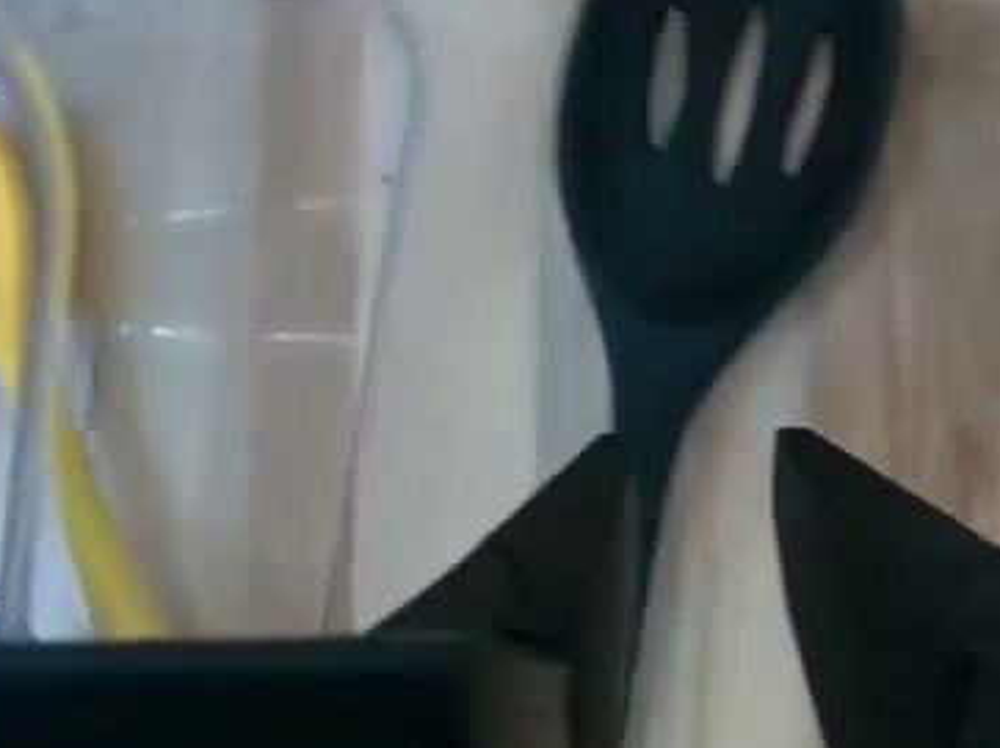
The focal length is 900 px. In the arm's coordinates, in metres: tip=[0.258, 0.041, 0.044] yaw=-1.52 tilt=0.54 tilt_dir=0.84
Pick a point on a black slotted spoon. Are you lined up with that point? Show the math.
Black slotted spoon: at (722, 89)
Spot straight below the gripper: (807, 430)
Offset right in the image ≈ -0.014 m
Offset up in the image ≈ 0.061 m
Image right, in the arm's axes = (cos(yaw), sin(yaw)) = (cos(-1.52), sin(-1.52)) = (0.051, -0.999)
Image up, in the arm's axes = (-sin(yaw), cos(yaw)) = (0.999, 0.051)
Move = offset right * image right + offset up * image up = -0.014 * (0.051, -0.999) + 0.061 * (0.999, 0.051) = (0.060, 0.017) m
Target = tip + move = (0.258, 0.041) + (0.060, 0.017) = (0.318, 0.058) m
Distance to move = sqrt(0.060^2 + 0.017^2) = 0.062 m
Lined up (within 0.02 m)? 0.062 >= 0.02, so no
